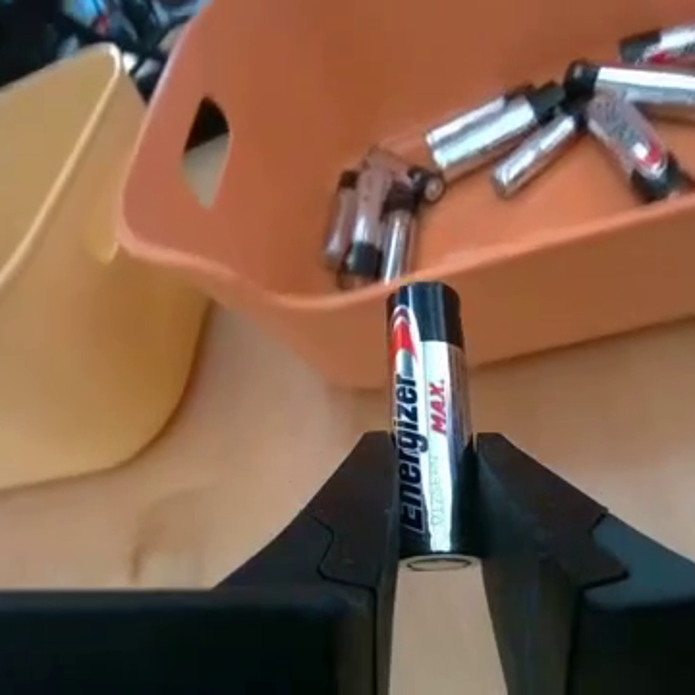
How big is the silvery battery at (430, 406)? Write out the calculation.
Actual size ~ 4.7 cm
Endpoints: (423, 282), (441, 567)
Size in the image = sqrt((441 - 423)**2 + (567 - 282)**2) = 286 px
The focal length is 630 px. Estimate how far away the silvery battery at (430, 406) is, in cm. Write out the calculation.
Distance = focal length * actual size / size in the image = 630 * 4.7 / 286 = 10.4 cm
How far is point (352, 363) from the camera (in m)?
0.16
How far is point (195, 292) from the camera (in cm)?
22.1
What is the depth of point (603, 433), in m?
0.15
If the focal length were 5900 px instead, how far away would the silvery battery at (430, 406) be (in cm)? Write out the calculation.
Distance = focal length * actual size / size in the image = 5900 * 4.7 / 286 = 97.0 cm
